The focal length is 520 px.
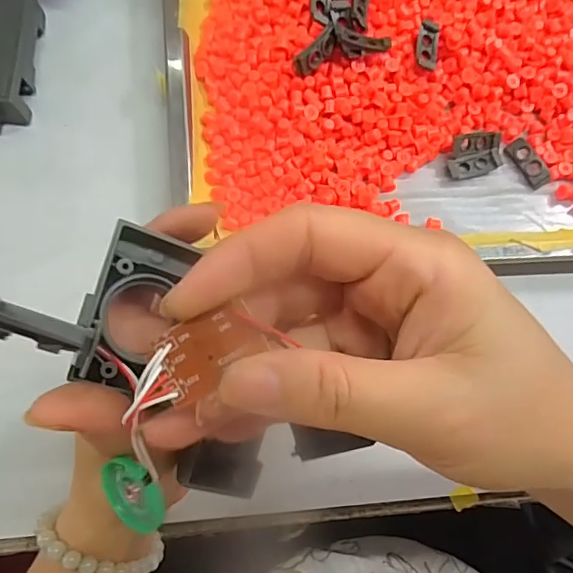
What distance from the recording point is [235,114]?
328 mm

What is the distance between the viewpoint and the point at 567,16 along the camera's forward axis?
1.201ft

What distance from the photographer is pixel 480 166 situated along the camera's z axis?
0.34 m

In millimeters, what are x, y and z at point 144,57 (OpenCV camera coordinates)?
(-88, -140, 349)

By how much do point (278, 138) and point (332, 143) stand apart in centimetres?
3.3

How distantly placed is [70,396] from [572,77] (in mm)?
361

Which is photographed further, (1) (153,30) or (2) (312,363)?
(1) (153,30)

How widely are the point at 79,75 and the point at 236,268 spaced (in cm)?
27.1

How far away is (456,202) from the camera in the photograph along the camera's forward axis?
33.3cm

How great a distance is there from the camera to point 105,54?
34.7 cm

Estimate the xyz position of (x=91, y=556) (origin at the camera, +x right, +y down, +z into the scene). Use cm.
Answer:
(-8.3, 11.5, 20.9)

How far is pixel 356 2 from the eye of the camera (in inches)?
13.59

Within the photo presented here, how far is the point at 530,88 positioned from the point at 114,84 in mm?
264

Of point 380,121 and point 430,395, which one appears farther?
point 380,121

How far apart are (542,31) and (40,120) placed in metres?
0.32

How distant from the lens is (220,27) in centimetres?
34.6

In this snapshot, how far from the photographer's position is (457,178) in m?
0.34

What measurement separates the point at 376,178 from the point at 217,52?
124 millimetres

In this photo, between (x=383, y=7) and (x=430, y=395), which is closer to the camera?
(x=430, y=395)

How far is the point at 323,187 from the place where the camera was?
0.32m

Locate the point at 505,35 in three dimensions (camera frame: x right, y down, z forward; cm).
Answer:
(14.2, -15.8, 35.3)
